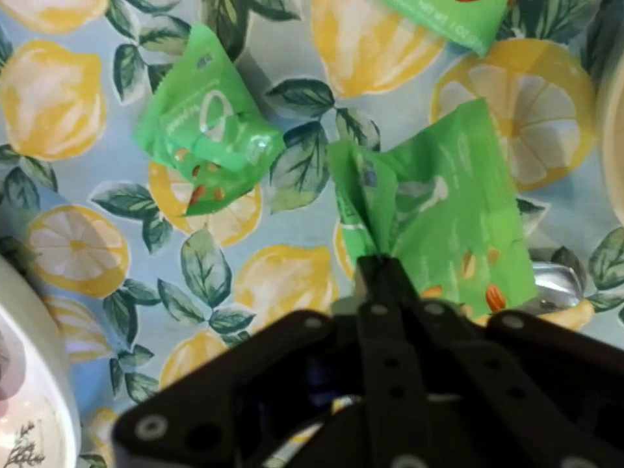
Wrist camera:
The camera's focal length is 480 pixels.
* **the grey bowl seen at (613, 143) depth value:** 18.6 cm
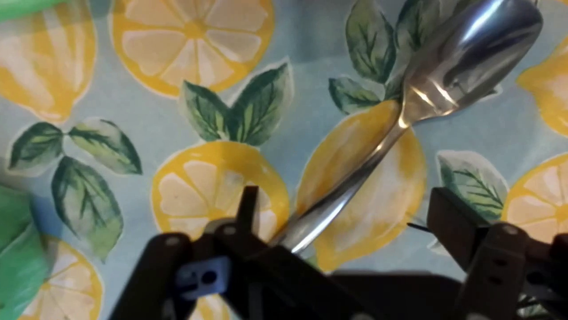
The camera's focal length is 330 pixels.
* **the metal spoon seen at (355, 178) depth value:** 17.0 cm
